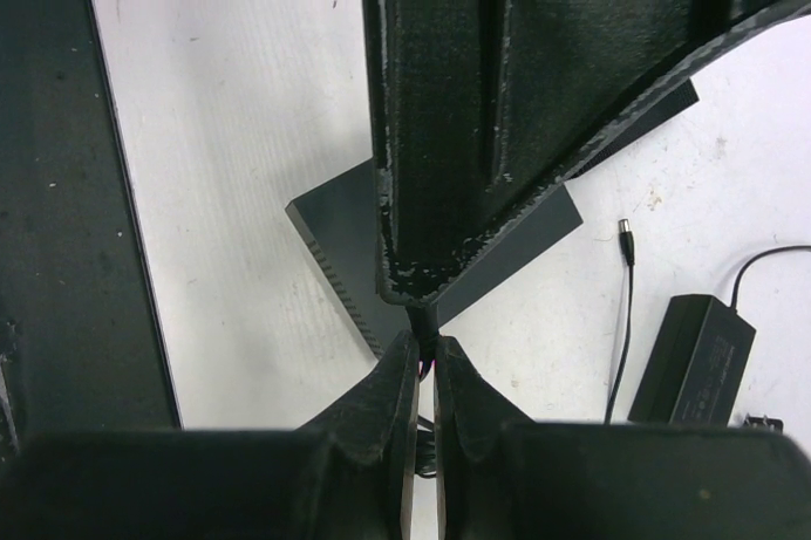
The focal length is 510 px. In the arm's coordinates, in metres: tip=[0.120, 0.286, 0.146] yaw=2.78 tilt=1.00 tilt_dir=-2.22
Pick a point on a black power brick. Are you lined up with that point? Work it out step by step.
Black power brick: at (693, 375)
Where the gripper would land if lowered vertically: (322, 330)
Offset right in the picture ≈ 0.249 m
Offset up in the picture ≈ -0.034 m
Picture right, in the arm's axes = (cos(yaw), sin(yaw)) = (cos(2.78), sin(2.78)) = (-0.935, 0.354)
Picture up, in the arm's axes = (-sin(yaw), cos(yaw)) = (-0.354, -0.935)
Move = offset right × picture right + offset up × picture up = 0.249 × (-0.935, 0.354) + (-0.034) × (-0.354, -0.935) = (-0.221, 0.120) m
New position = tip + move = (0.120, 0.286) + (-0.221, 0.120) = (-0.101, 0.406) m
Length of the move = √((-0.221)² + 0.120²) = 0.251 m
Lined up (within 0.02 m)? 0.251 ≥ 0.02, so no
